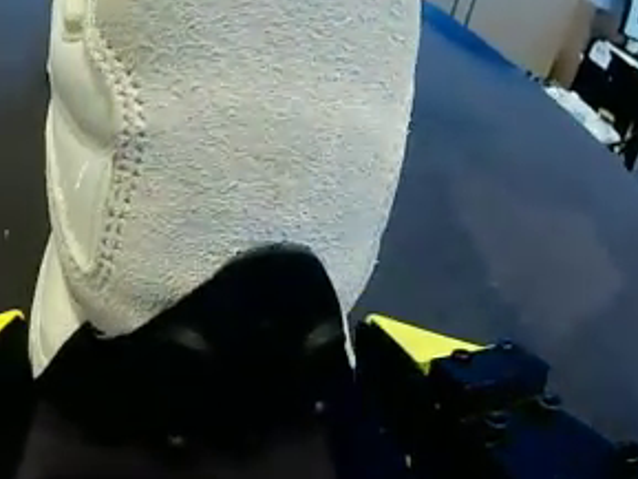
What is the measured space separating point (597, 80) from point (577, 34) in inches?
21.64

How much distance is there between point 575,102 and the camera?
2.051 m

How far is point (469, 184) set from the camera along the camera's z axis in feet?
0.783

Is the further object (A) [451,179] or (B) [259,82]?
(A) [451,179]

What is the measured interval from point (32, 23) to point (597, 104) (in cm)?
256.0

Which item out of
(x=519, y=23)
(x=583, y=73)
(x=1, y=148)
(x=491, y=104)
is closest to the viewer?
(x=1, y=148)

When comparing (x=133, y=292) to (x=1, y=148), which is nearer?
(x=133, y=292)

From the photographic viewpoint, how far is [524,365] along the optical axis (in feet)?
0.267

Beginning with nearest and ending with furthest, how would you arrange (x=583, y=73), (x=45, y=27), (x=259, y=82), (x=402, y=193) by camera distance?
(x=259, y=82)
(x=402, y=193)
(x=45, y=27)
(x=583, y=73)

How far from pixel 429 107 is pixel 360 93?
235 millimetres

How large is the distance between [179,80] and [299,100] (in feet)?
0.061

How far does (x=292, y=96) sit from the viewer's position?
70 mm

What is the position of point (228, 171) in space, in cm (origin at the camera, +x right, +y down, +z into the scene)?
(-1.4, -1.1, 7.1)

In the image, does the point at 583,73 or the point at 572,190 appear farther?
the point at 583,73

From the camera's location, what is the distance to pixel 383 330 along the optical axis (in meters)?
0.105

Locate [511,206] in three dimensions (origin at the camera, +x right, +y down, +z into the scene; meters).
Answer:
(0.103, -0.013, 0.235)

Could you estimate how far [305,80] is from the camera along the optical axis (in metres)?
0.069

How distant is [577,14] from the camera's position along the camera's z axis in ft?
7.696

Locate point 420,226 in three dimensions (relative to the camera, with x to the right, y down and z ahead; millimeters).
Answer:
(45, -5, 203)

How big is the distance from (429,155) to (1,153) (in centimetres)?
21.2

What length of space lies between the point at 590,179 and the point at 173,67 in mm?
308

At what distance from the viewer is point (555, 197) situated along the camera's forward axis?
0.835 ft

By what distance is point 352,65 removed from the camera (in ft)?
0.233
